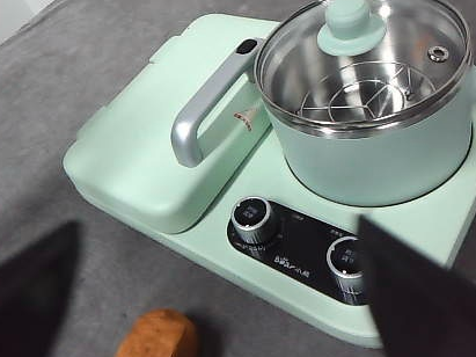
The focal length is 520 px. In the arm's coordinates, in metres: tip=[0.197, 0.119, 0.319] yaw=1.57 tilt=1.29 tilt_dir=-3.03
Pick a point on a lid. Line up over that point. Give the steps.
Lid: at (370, 59)
Going straight down, the gripper lands: below the picture
Gap right in the picture ≈ 0.067 m
Gap up in the picture ≈ 0.241 m
Picture right, in the arm's axes = (cos(yaw), sin(yaw)) = (cos(1.57), sin(1.57)) = (0.001, 1.000)
Picture up, in the arm's axes = (-sin(yaw), cos(yaw)) = (-1.000, 0.001)
Move = gap right × picture right + gap up × picture up = 0.067 × (0.001, 1.000) + 0.241 × (-1.000, 0.001) = (-0.241, 0.067) m
New position = tip + move = (0.197, 0.119) + (-0.241, 0.067) = (-0.044, 0.186) m
Distance to move = √((-0.241)² + 0.067²) = 0.250 m
Already lined up (within 0.02 m)? 0.250 ≥ 0.02, so no
